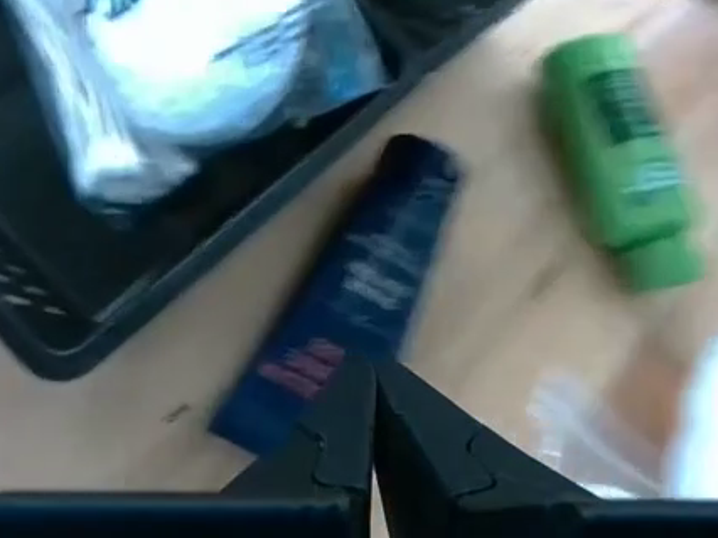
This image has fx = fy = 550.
Q: hey, in this photo is the black tray located at (64, 279) on the left or right side of the green tube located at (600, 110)?
A: Left
Q: Assuming the black tray located at (64, 279) stays put, should the green tube be carried down or up in the picture to reach it?
A: Down
